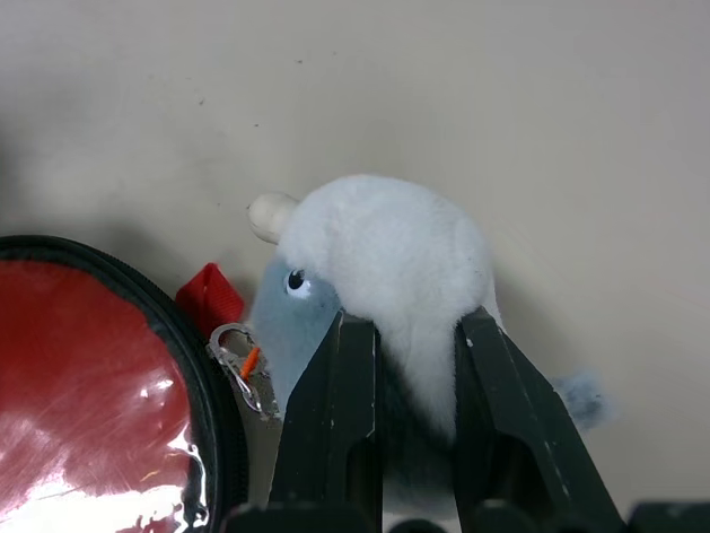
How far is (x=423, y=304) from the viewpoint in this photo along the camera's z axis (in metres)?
0.080

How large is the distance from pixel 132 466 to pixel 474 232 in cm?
12.6

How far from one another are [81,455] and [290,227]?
4.13 inches

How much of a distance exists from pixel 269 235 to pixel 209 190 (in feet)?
0.214

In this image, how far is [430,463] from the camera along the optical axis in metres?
0.077

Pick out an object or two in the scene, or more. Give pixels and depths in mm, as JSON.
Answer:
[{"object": "small grey-and-white plush charm", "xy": [380, 278], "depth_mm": 82}]

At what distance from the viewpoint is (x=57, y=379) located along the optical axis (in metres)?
0.147

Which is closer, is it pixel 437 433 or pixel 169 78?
pixel 437 433

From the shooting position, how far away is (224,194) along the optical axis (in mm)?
186

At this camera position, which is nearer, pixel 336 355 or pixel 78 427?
pixel 336 355

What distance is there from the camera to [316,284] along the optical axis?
9.7 centimetres

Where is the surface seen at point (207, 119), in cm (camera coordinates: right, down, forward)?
(-6.9, -6.9, 20.5)

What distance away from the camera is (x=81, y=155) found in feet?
0.632

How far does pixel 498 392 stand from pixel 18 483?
0.152 meters

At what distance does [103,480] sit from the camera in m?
0.136

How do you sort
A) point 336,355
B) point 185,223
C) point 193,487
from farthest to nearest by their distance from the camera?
point 185,223
point 193,487
point 336,355

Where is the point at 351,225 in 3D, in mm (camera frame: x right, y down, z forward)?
(-1, -9, 92)

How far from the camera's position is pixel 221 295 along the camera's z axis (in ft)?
0.548
